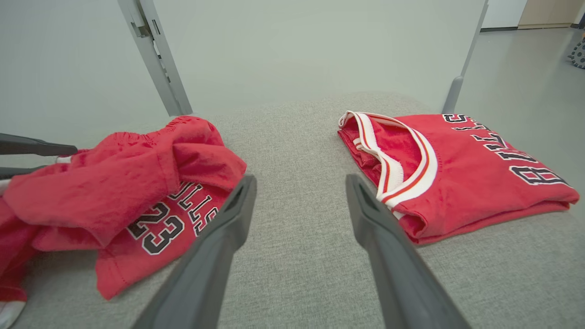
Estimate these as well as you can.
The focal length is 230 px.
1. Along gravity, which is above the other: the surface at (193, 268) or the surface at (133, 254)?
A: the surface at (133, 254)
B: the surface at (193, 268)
B
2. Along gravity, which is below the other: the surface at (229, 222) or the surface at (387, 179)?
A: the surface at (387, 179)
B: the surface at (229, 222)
A
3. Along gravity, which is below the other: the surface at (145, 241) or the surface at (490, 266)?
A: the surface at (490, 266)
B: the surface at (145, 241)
A
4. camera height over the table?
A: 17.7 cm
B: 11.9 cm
A
